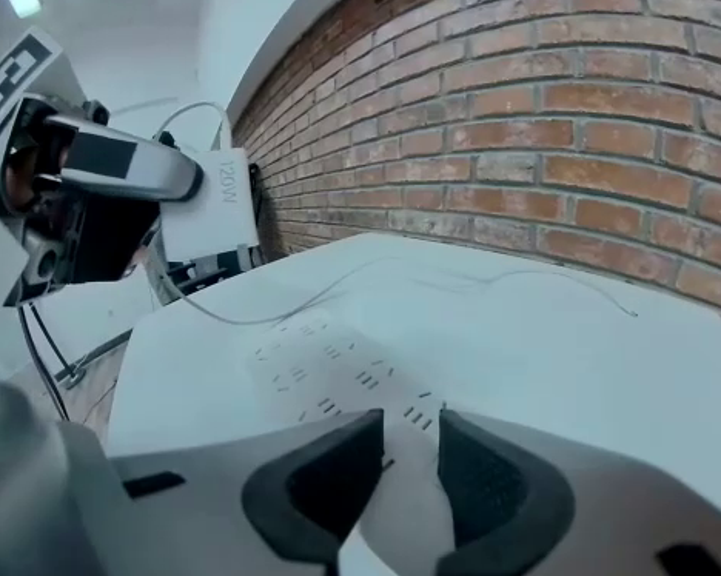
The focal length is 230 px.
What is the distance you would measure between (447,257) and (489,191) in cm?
14.9

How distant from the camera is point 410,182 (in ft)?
1.67

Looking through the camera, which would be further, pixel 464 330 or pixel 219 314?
pixel 219 314

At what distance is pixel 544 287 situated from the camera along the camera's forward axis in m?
0.26

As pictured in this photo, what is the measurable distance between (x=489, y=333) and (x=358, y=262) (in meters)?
0.30

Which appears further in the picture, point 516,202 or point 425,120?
point 425,120

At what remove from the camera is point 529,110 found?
259 mm

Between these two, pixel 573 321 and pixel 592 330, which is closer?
pixel 592 330

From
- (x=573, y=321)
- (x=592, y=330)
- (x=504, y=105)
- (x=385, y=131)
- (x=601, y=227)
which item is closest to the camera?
(x=592, y=330)

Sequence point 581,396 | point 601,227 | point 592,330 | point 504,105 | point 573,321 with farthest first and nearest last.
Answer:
point 504,105
point 601,227
point 573,321
point 592,330
point 581,396

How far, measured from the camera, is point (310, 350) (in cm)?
23.0

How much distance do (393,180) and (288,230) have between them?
80.6 centimetres

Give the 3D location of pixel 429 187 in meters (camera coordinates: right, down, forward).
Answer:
(0.143, -0.223, 0.472)

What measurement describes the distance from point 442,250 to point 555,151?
0.895ft

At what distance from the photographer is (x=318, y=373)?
0.646ft

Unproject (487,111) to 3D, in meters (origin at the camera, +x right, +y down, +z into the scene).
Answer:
(0.206, -0.315, 0.313)

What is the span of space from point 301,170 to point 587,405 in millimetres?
1051

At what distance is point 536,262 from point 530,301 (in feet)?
0.48

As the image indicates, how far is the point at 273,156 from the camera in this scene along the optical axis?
108.0cm

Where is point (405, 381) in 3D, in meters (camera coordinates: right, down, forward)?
(0.032, 0.069, 0.161)

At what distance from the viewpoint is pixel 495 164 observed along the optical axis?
0.34 m

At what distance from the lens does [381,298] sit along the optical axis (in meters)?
0.31

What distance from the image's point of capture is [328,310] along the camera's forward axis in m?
0.30
